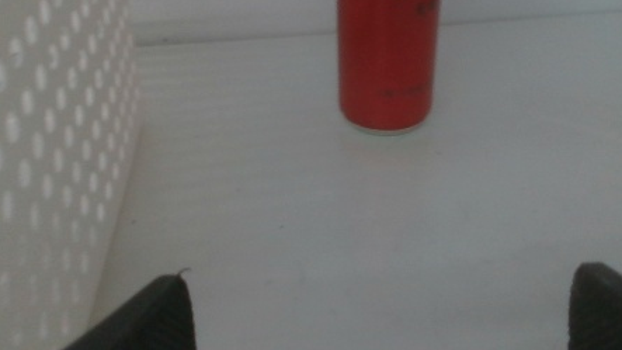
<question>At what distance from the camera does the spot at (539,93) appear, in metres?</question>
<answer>0.399</answer>
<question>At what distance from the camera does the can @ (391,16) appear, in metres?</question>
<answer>0.311</answer>
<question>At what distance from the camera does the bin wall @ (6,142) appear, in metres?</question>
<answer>0.186</answer>
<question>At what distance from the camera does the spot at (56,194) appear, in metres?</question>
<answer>0.229</answer>
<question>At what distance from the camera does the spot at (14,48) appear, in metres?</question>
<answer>0.190</answer>
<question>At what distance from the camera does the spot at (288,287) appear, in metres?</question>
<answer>0.274</answer>
